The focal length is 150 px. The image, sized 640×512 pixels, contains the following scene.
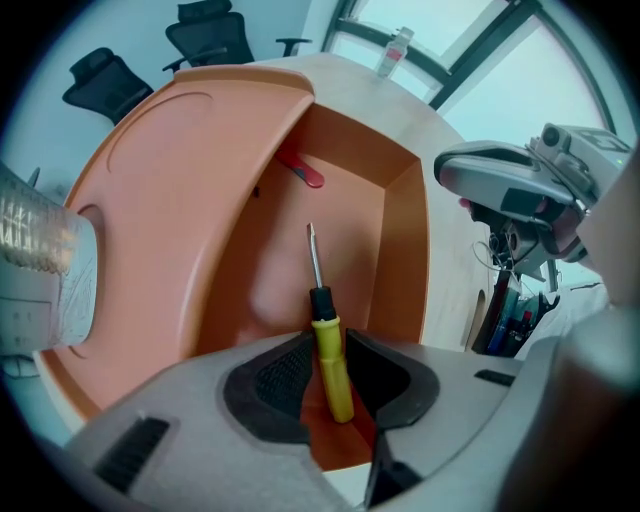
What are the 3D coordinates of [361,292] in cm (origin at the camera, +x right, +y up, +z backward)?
(3.1, -3.0, -12.4)

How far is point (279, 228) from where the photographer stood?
0.115 metres

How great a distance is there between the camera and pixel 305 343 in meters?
0.085

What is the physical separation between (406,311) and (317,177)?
13.1 centimetres

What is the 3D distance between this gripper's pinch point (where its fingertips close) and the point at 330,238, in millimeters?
70

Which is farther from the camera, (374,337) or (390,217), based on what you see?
(390,217)

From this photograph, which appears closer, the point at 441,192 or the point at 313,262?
the point at 313,262

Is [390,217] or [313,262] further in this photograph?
[390,217]

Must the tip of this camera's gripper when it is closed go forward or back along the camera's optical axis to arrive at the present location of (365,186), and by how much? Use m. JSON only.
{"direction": "forward", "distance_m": 0.039}

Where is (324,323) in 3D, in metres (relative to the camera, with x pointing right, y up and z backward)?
(0.000, -0.047, -0.101)

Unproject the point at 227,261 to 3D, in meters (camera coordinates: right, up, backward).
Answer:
(-0.069, -0.004, -0.098)

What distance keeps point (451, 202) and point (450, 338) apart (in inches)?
8.56

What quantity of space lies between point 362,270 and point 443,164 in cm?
10.5

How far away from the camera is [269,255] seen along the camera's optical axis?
4.29 inches

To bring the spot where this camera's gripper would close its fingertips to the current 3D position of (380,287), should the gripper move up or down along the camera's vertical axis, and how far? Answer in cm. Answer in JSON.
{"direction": "up", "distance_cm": 2.8}

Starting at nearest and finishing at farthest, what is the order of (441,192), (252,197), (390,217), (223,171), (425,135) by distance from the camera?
(223,171) < (252,197) < (390,217) < (441,192) < (425,135)

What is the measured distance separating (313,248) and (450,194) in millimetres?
279

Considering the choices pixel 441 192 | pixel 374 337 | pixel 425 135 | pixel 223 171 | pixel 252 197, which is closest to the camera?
pixel 223 171

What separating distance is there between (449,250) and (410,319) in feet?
0.534

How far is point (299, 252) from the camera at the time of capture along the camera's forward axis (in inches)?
4.55

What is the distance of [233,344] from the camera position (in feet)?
0.289

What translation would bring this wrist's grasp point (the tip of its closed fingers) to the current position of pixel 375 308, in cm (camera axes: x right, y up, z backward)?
(3.4, 1.1, -0.7)

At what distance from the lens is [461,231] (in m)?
0.200

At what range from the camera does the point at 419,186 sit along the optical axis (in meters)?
0.105

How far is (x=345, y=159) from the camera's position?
134 millimetres

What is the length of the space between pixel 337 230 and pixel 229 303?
102mm

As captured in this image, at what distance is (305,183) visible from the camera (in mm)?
129
